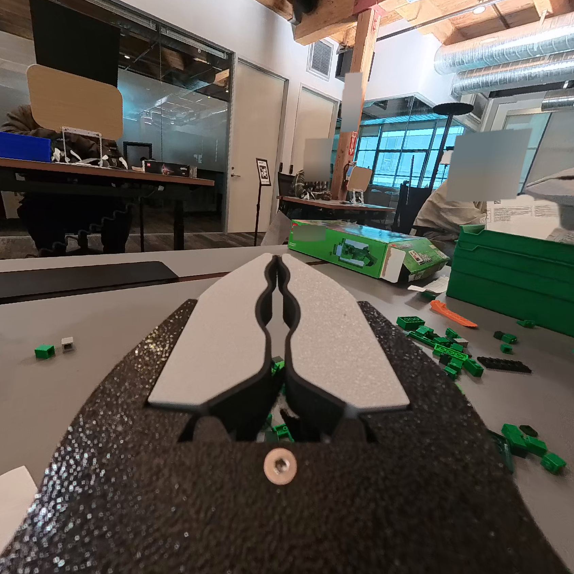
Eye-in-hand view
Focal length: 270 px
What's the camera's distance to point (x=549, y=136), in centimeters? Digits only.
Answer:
505.2
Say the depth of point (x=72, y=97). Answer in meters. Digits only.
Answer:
1.135
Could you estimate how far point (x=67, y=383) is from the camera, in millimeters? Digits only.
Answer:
203
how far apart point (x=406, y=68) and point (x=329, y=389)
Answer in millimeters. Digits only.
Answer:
5635
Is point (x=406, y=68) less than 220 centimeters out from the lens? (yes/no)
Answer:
No
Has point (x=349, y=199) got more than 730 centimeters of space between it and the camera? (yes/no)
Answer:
No
